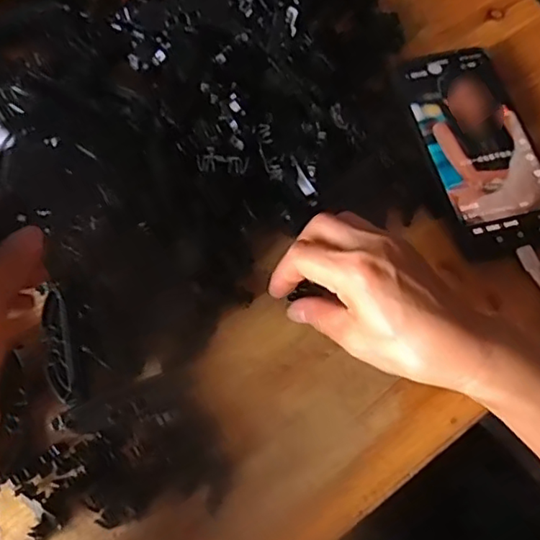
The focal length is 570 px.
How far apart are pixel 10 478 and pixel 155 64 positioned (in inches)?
11.03

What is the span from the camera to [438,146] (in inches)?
15.92

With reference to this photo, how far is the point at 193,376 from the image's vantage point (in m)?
0.340

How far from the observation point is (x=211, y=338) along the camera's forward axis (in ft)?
1.153

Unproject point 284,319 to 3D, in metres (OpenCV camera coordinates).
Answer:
(0.009, 0.032, 0.356)

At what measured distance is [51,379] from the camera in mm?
327

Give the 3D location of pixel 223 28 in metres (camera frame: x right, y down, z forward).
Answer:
(-0.032, -0.164, 0.405)

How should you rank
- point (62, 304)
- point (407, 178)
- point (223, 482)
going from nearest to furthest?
point (223, 482), point (62, 304), point (407, 178)

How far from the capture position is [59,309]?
347 millimetres

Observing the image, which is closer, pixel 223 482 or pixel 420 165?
pixel 223 482

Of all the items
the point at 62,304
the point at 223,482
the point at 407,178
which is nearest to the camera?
the point at 223,482

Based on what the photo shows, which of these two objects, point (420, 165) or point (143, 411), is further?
point (420, 165)

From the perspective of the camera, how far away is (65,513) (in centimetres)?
30.3

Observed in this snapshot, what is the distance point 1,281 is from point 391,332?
187mm

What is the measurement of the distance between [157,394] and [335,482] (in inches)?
4.50

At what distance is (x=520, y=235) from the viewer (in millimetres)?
376

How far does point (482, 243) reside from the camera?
0.376 meters

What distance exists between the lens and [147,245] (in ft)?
1.164

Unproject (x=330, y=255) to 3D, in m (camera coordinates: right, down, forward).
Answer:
(0.032, -0.007, 0.302)

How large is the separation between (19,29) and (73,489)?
344 millimetres

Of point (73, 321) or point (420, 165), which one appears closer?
point (73, 321)

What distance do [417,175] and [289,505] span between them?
0.766ft

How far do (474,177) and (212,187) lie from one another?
0.584ft
